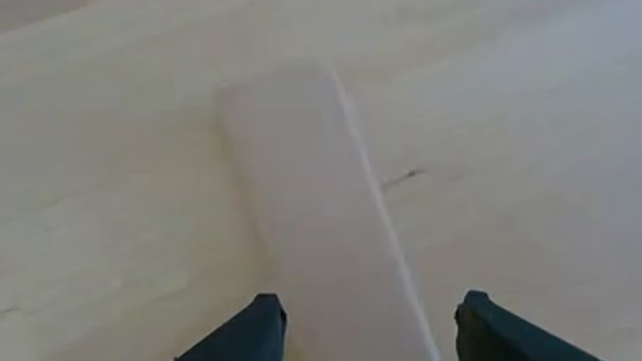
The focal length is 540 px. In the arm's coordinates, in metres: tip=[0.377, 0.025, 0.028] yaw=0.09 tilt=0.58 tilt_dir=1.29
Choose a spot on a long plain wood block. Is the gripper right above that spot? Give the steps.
Long plain wood block: pixel (325, 240)
Where the gripper would land: (325, 325)
Error right in the image ≈ 0.000 m
Error up in the image ≈ 0.022 m
Image right, in the arm's axes = (cos(yaw), sin(yaw)) = (cos(0.09), sin(0.09)) = (0.996, 0.090)
Image up, in the arm's axes = (-sin(yaw), cos(yaw)) = (-0.090, 0.996)
Move = error right × image right + error up × image up = 0.000 × (0.996, 0.090) + 0.022 × (-0.090, 0.996) = (-0.002, 0.022) m
Goal = tip + move = (0.377, 0.025) + (-0.002, 0.022) = (0.375, 0.047) m
Length of the move = √((-0.002)² + 0.022²) = 0.022 m
Lined up (within 0.02 m)? 0.022 ≥ 0.02, so no
